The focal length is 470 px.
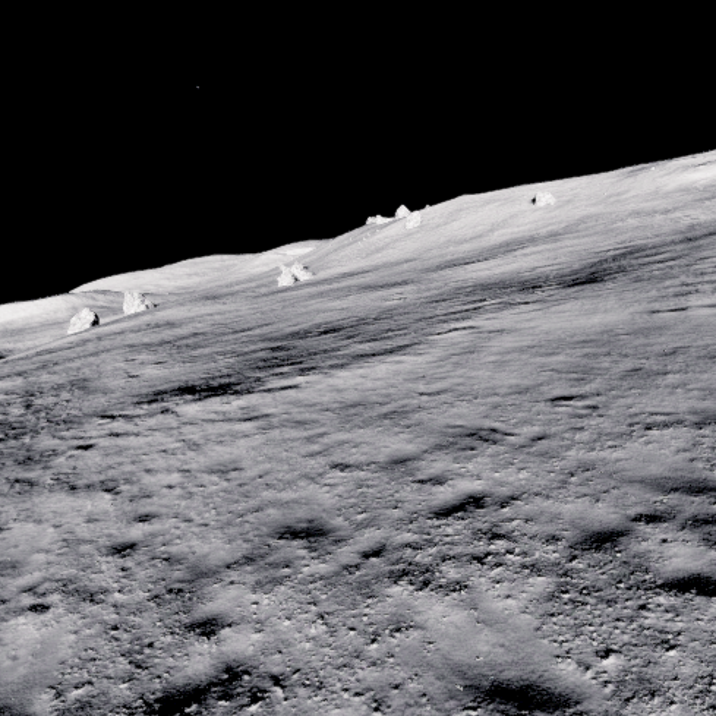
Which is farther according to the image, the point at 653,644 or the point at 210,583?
the point at 210,583

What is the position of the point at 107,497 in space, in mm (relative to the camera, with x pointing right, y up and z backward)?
(-5689, -3126, -11181)

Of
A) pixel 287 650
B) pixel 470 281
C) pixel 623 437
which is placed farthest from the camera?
pixel 470 281

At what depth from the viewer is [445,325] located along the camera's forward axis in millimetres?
21566

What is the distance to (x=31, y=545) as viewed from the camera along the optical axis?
9714 millimetres

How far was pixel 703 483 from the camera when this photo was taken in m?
6.68

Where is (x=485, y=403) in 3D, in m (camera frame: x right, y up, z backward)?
(3.12, -1.07, -11.43)

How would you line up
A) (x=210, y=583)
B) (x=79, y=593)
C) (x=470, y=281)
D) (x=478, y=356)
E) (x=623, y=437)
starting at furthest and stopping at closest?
(x=470, y=281), (x=478, y=356), (x=623, y=437), (x=79, y=593), (x=210, y=583)

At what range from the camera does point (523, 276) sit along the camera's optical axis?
1275 inches

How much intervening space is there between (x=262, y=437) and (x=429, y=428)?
4614 millimetres

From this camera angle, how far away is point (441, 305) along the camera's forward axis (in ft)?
91.1

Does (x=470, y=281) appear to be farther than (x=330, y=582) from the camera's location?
Yes

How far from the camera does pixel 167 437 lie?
47.9 feet

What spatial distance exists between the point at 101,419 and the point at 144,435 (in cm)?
458

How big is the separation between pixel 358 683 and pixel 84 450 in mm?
13245

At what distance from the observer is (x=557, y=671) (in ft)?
15.2

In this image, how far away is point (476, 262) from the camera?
153 ft

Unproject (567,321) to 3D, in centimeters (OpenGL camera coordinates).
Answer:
(791, 142, -1734)

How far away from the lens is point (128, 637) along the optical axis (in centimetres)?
652

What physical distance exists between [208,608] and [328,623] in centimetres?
185

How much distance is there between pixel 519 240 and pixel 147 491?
5520 cm

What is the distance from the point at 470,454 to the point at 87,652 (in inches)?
257

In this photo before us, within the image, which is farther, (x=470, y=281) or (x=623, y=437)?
(x=470, y=281)
